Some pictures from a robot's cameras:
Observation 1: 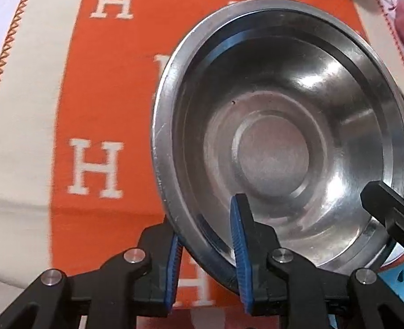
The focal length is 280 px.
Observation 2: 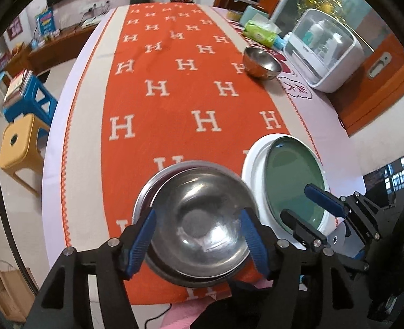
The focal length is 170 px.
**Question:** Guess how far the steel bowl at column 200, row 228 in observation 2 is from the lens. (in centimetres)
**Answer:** 16.9

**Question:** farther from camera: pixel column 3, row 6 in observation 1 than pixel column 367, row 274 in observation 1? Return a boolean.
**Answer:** true

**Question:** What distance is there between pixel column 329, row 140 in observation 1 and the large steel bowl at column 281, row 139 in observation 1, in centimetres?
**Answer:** 3.6

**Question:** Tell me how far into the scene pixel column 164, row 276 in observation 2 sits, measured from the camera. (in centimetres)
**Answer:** 14.8

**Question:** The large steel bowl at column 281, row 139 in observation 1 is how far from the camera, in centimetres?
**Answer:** 16.2

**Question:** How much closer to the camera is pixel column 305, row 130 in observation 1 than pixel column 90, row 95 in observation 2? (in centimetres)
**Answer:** 9.7

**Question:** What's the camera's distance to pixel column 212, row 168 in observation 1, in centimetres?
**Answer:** 14.9

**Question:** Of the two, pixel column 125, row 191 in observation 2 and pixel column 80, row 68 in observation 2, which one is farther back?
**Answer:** pixel column 80, row 68 in observation 2

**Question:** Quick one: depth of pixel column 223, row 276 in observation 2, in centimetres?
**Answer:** 15.2

